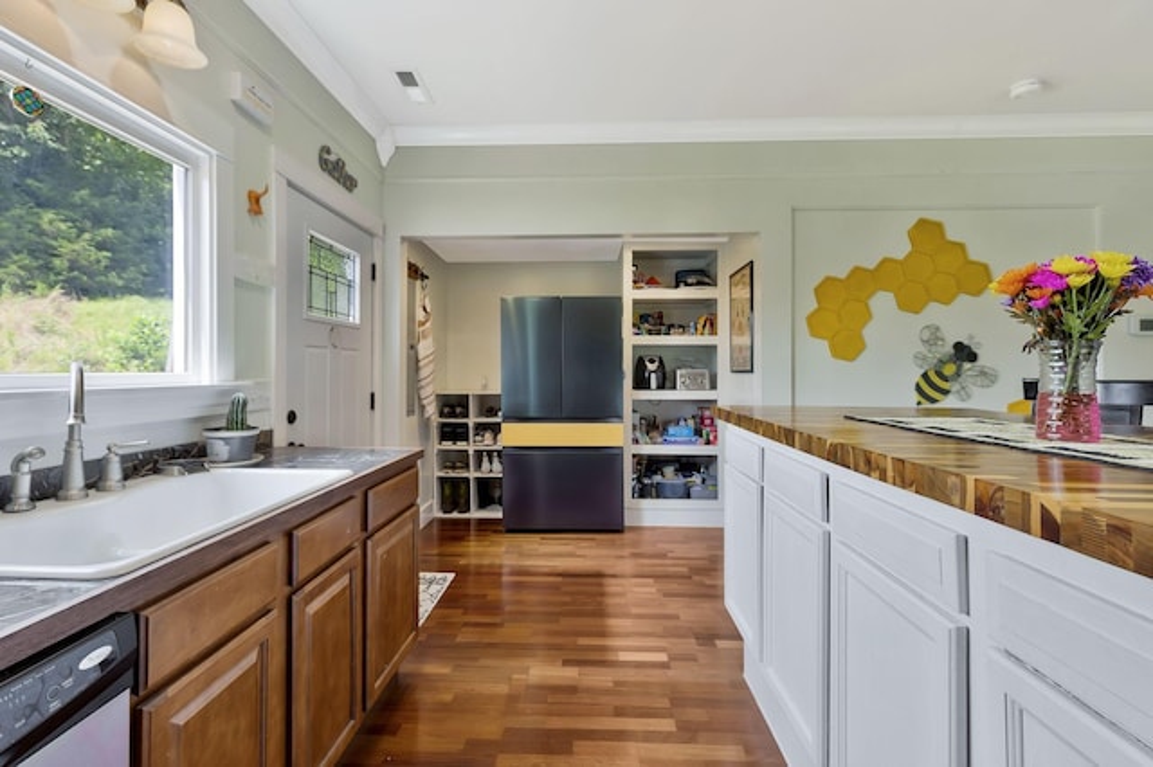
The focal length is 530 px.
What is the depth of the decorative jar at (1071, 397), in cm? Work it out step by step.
Edges: (1066, 342), (1066, 441)
Actual size: about 20.3 cm
Size in pixels = 441 - 342 = 99 px
Depth = focal length * actual size / size in pixels = 530 * 20.3 / 99 = 108.7 cm
